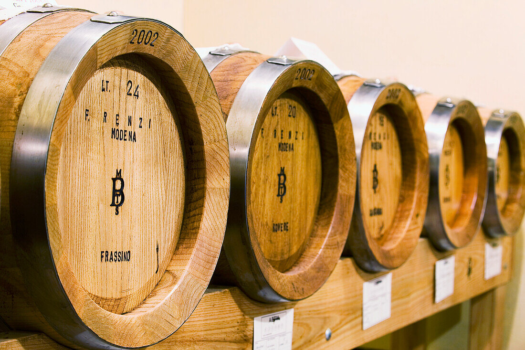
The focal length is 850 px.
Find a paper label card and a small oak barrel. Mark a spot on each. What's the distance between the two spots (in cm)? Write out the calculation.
Paper label card: pixel (377, 300), depth ≈ 131.8 cm
Small oak barrel: pixel (283, 174), depth ≈ 107.2 cm
Gap in the image plane ≈ 24.7 cm
Depth gap = 131.8 − 107.2 = 24.6 cm
Straight-line distance = √(gap in the image plane² + depth gap²) = √(24.7² + 24.6²) = 34.9 cm
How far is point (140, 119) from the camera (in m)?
0.87
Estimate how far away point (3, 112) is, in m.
0.78
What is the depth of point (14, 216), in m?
0.76
